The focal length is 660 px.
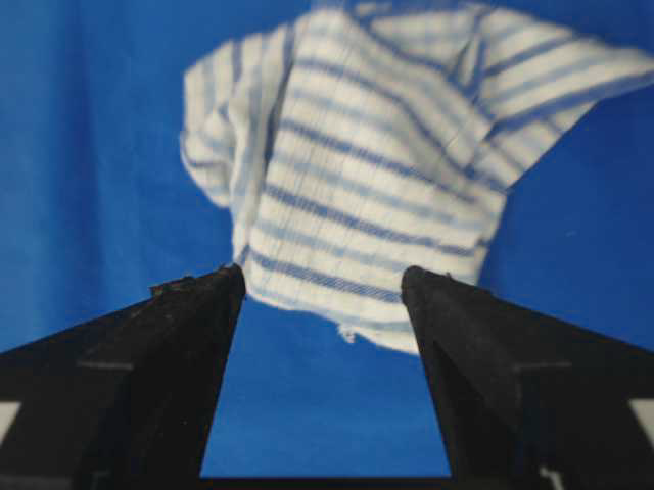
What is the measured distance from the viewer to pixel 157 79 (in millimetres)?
318

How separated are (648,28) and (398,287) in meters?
0.183

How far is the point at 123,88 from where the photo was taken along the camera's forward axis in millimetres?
317

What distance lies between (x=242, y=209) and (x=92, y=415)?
0.210m

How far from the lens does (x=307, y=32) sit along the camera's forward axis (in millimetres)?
291

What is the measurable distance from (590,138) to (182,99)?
0.196m

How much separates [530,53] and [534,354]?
25.7cm

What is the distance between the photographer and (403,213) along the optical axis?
11.31 inches

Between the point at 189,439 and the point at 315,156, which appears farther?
the point at 315,156

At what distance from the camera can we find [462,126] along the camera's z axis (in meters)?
0.300

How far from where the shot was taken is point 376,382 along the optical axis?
0.298m

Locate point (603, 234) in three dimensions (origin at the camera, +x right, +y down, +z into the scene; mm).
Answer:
(131, -10, 311)

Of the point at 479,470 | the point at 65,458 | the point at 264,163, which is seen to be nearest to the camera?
the point at 65,458

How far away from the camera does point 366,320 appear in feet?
0.962

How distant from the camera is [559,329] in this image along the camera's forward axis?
0.106 meters

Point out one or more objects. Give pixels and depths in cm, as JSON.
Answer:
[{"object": "towel", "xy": [378, 153], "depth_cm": 28.5}]

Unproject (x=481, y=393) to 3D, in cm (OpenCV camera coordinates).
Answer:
(2.5, 2.2, 10.6)

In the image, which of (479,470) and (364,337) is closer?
(479,470)
